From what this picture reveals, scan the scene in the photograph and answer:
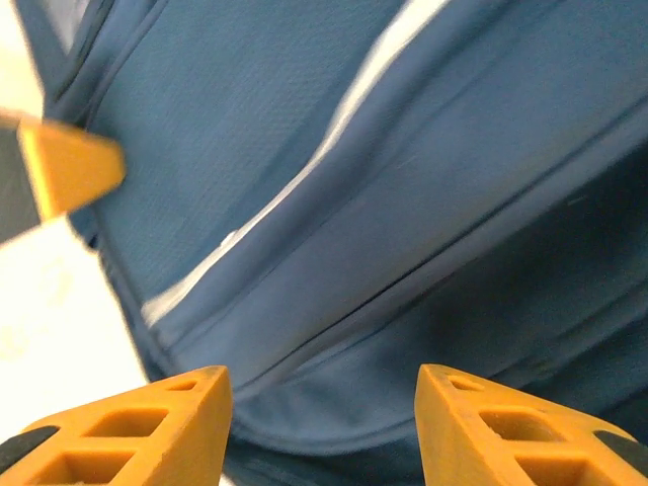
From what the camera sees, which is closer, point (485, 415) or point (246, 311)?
point (485, 415)

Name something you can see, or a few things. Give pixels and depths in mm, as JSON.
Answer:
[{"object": "orange wedge", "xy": [65, 163], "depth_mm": 155}]

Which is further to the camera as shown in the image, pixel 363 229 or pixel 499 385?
pixel 363 229

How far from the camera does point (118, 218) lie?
18.9 centimetres

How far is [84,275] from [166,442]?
30.0cm

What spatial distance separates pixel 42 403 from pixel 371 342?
31.4 centimetres

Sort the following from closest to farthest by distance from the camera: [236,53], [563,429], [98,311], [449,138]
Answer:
[563,429] → [449,138] → [236,53] → [98,311]

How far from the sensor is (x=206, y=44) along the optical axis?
0.513ft

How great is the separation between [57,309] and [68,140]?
8.83 inches

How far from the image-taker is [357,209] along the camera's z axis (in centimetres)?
12.6

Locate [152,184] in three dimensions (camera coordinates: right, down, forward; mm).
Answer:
(-74, -24, 174)

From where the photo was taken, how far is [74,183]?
159 mm

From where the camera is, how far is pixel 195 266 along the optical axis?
0.529 ft

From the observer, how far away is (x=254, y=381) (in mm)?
148

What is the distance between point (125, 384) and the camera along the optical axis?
0.273 metres

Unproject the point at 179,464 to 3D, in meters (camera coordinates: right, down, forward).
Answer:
(-0.023, 0.036, 0.064)

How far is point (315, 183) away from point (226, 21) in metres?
0.077

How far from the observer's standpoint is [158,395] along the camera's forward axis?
0.248 feet
